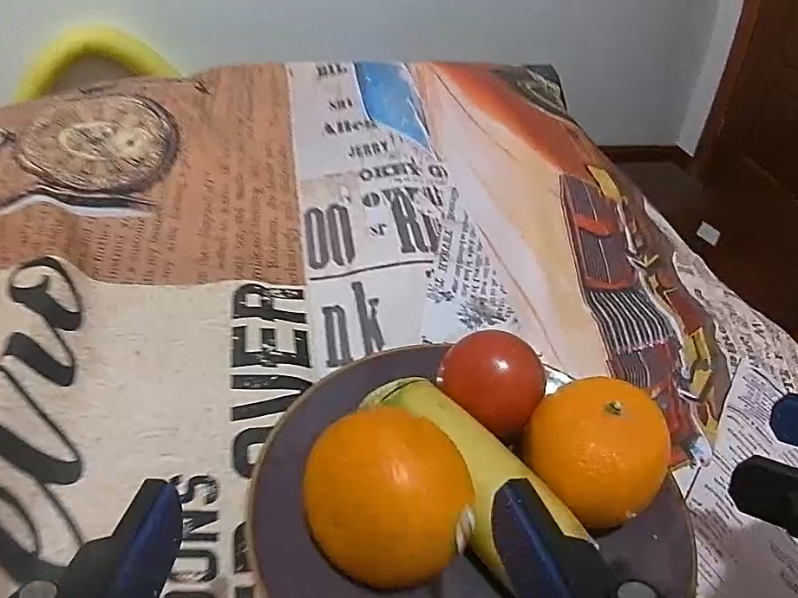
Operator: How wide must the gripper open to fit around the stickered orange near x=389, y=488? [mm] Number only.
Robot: 58
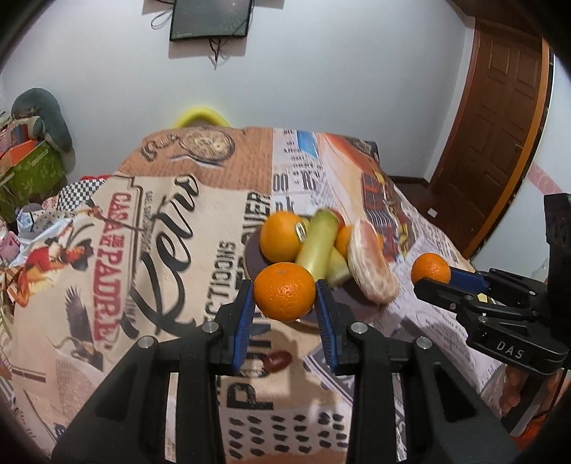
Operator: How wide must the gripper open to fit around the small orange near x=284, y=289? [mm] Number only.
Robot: 32
